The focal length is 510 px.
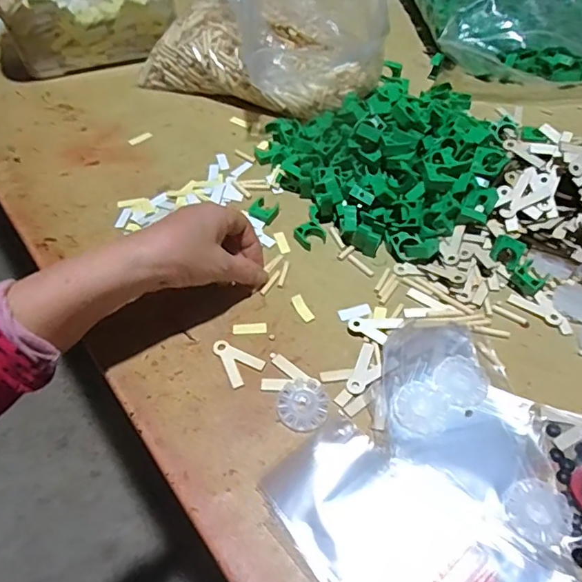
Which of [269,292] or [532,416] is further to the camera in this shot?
[269,292]

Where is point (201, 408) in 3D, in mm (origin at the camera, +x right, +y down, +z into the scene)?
(-67, 88, 382)

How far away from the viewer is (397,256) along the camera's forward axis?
474 millimetres

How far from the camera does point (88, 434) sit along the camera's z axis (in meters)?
1.085

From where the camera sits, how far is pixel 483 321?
1.402 feet

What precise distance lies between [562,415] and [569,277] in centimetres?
14.0

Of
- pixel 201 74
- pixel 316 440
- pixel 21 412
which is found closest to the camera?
pixel 316 440

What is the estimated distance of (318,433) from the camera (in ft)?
1.198

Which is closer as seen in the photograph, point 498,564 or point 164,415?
point 498,564

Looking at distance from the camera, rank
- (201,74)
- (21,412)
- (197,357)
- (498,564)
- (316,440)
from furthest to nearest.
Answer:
(21,412) → (201,74) → (197,357) → (316,440) → (498,564)

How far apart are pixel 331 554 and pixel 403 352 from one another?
157mm

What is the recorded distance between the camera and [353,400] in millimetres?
384

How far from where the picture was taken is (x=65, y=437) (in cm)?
107.4

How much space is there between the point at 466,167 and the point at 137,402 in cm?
35.6

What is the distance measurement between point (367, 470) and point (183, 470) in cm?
12.7

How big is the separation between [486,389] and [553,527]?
10.1 centimetres

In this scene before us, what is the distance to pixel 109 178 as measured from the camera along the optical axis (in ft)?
1.799

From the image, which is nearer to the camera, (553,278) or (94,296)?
(94,296)

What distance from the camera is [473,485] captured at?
1.117 feet

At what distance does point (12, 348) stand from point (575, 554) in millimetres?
373

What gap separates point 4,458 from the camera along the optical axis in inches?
40.89

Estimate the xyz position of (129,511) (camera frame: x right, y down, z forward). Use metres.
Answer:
(-0.315, 0.429, 0.989)

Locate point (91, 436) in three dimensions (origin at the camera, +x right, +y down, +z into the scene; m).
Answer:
(-0.424, 0.310, 1.083)
